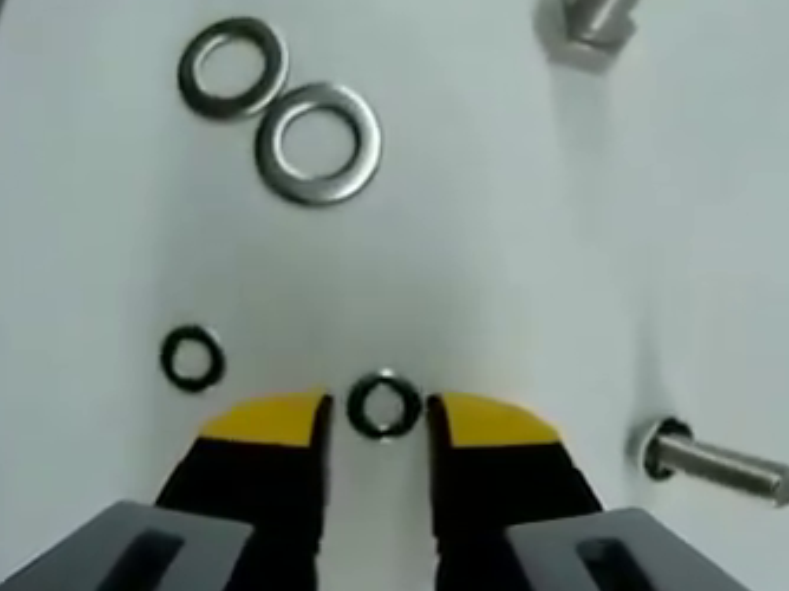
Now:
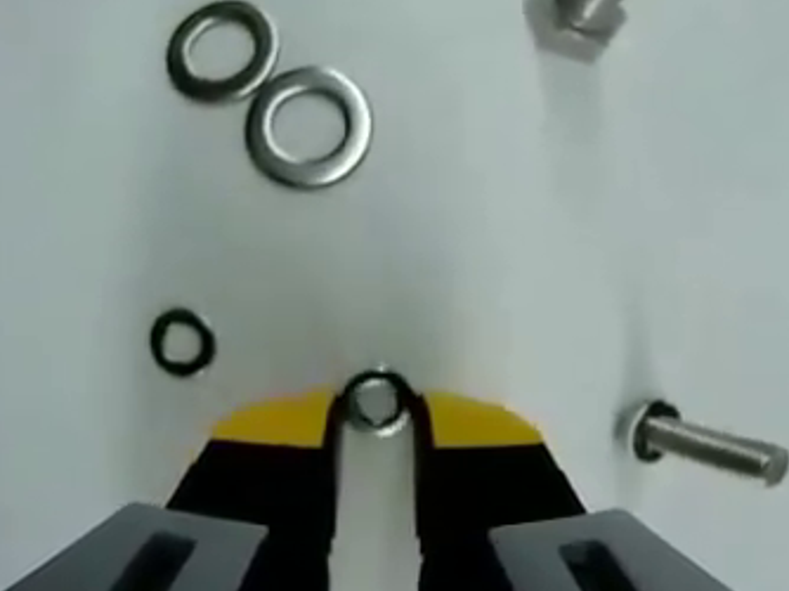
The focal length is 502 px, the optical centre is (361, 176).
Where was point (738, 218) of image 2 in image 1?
[750, 228]
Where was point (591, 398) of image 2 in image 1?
[603, 411]
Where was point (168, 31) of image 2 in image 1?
[179, 49]
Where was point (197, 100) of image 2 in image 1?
[207, 117]
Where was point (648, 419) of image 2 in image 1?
[660, 437]
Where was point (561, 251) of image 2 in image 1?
[571, 265]
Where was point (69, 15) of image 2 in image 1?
[81, 32]
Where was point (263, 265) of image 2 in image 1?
[273, 281]
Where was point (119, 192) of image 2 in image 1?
[130, 208]
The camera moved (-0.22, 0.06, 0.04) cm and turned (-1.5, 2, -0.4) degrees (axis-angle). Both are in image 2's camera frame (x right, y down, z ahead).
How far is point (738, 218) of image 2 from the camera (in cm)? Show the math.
Same point in image 1: (750, 228)
Lens distortion: too large to triangulate
Depth by eye ≈ 13.3 cm
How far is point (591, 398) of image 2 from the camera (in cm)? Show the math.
Same point in image 1: (603, 411)
Lens distortion: too large to triangulate
Depth by eye ≈ 11.9 cm
